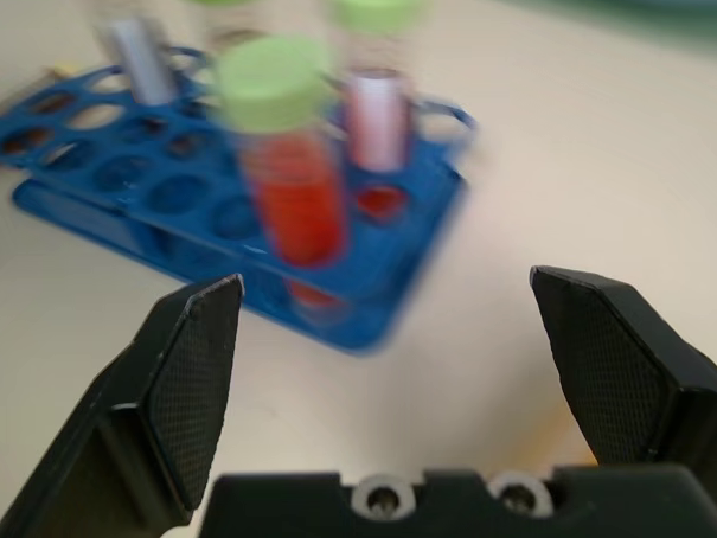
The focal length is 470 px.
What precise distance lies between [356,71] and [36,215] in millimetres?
203

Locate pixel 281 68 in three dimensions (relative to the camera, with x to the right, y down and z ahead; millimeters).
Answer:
(-21, -55, 128)

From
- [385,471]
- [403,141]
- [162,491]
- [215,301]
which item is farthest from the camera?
[403,141]

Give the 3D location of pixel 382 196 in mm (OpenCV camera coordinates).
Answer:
(10, -32, 206)

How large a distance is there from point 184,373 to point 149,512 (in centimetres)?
2.0

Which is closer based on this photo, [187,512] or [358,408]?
[187,512]

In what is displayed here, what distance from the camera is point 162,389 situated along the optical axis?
65mm

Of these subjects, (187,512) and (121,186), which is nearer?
(187,512)

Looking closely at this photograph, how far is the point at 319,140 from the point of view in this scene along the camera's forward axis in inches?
5.63

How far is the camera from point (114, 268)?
9.44 inches

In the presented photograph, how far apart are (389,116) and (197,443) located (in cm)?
16.1

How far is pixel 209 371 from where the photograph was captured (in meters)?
0.082

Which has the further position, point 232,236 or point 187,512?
point 232,236

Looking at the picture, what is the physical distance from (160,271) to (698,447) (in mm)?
229

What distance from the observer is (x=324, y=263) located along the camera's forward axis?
179mm

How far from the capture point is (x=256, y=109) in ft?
0.416

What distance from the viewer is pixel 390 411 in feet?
0.623

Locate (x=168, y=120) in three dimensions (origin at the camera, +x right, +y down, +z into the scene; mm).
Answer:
(-100, -79, 246)

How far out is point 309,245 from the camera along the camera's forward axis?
170mm

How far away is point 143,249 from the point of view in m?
0.231

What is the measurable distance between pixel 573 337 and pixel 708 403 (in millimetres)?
29

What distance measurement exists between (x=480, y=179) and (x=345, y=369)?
0.135 meters

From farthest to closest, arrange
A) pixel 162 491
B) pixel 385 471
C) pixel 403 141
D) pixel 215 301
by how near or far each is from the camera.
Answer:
pixel 403 141
pixel 385 471
pixel 215 301
pixel 162 491
